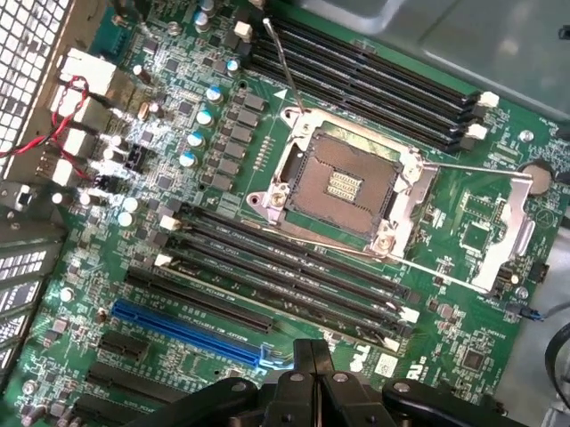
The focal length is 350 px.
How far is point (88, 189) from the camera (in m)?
0.208
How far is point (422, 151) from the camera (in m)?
0.221
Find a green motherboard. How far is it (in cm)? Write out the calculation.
Pixel: (228, 279)
Edge pixels: (96, 206), (504, 309)
Size in pixels = sqrt((504 - 96)^2 + (309 - 206)^2) = 421 px
Actual size ≈ 26.6 cm
Distance from the camera = focal length * actual size / size in pixels = 350 * 26.6 / 421 = 22.1 cm
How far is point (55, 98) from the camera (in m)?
0.178
